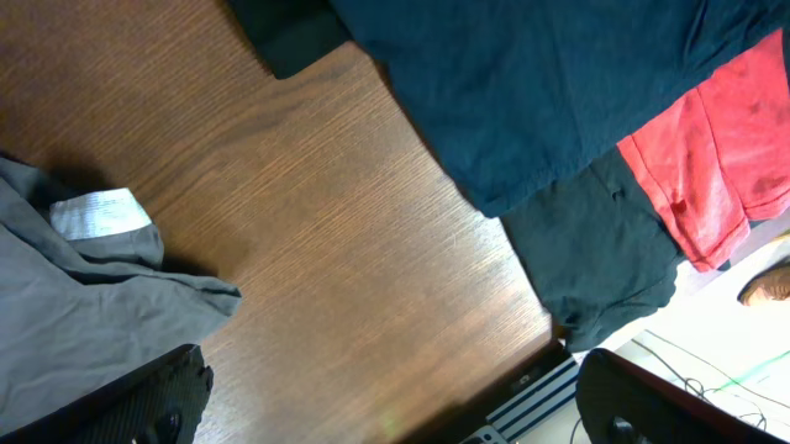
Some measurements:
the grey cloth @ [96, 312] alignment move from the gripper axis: Left by 190 mm, down by 89 mm.
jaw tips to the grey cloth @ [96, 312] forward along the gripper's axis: 134 mm.
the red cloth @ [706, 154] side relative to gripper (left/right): Right.
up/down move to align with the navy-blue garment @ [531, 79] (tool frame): Up by 47 mm.
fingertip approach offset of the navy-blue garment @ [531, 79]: 203 mm.
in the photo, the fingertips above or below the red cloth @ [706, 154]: Below.
